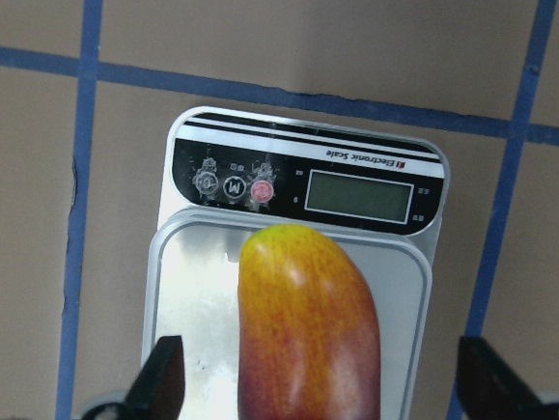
| the surface at (x=198, y=155) observed depth | 9.2 in |
| true distance the surface at (x=361, y=414) to the surface at (x=491, y=271) | 5.9 in |
| the surface at (x=361, y=414) range from camera | 6.1 in |
| range to the surface at (x=320, y=51) | 9.6 in |
